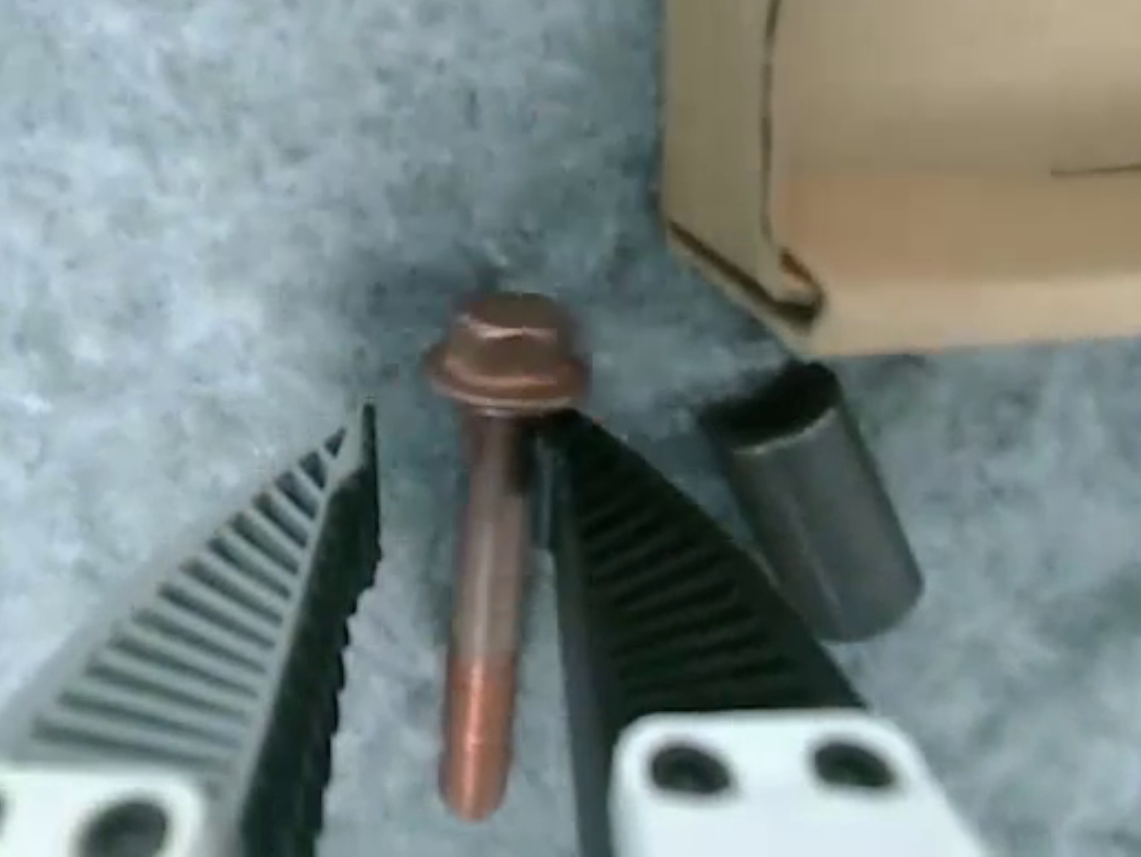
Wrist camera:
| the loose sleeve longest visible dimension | 1.4 inches |
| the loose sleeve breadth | 0.7 inches |
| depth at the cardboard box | 4.0 inches |
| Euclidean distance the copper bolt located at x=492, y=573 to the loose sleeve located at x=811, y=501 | 1.6 inches |
